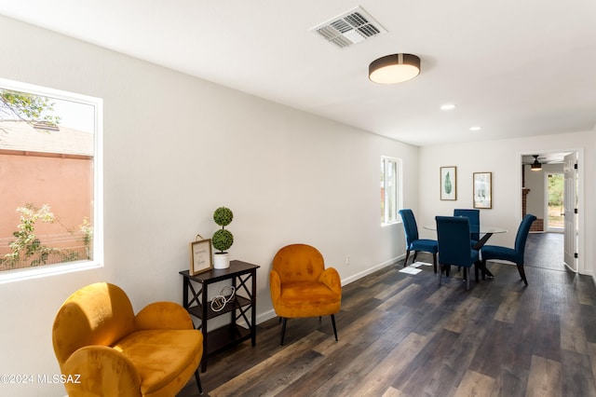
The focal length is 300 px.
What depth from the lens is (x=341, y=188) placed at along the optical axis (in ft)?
14.4

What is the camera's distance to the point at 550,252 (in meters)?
6.84

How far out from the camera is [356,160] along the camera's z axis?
4711 mm

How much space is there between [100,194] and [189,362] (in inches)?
52.3

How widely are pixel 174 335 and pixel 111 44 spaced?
204cm

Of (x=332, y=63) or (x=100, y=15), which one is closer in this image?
(x=100, y=15)

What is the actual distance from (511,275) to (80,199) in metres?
6.02

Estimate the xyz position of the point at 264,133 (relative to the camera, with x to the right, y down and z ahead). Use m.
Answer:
(-0.36, -0.71, 3.25)

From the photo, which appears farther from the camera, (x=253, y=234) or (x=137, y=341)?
(x=253, y=234)

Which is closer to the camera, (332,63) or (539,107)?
(332,63)

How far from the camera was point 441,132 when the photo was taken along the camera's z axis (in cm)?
514

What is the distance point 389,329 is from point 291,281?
3.65 feet

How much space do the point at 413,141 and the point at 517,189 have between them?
82.6 inches

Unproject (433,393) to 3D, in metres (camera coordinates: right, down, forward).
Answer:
(0.94, 1.36, 2.06)

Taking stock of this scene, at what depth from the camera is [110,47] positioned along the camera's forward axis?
6.94 ft

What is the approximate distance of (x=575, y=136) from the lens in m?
5.05

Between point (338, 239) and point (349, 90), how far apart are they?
2132mm

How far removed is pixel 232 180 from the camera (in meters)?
2.94

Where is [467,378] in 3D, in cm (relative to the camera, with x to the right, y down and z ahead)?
(127, 135, 222)

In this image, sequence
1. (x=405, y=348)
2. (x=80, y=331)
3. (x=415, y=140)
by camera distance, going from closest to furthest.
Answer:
(x=80, y=331) → (x=405, y=348) → (x=415, y=140)

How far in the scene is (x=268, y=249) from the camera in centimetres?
330

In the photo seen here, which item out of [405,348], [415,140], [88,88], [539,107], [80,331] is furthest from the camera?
[415,140]

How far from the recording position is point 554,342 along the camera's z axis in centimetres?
273
